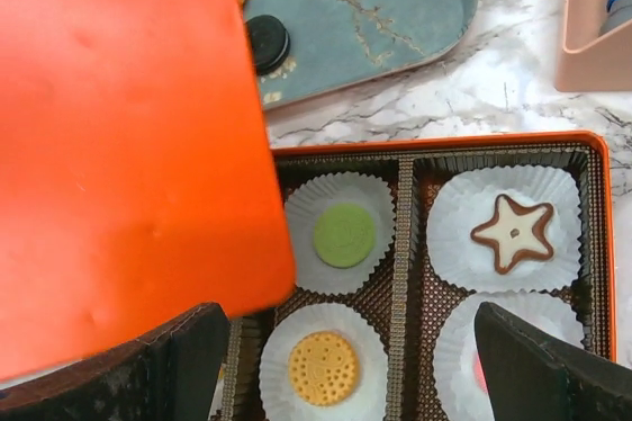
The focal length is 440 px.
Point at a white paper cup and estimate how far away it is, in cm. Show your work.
Pixel: (309, 270)
Endpoints: (339, 172), (339, 293)
Apparent span = 293 - 172 = 121 px
Physical span ~ 8.0 cm
Depth = focal length * physical span / apparent span = 440 * 8.0 / 121 = 29.1 cm
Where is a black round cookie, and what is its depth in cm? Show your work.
Pixel: (267, 39)
Endpoints: (264, 15), (276, 69)
Apparent span = sqrt((276 - 264)**2 + (69 - 15)**2) = 55 px
Physical span ~ 4.5 cm
Depth = focal length * physical span / apparent span = 440 * 4.5 / 55 = 36.0 cm
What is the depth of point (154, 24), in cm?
16.9
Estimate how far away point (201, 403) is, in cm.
12.9
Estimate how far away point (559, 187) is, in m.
0.259
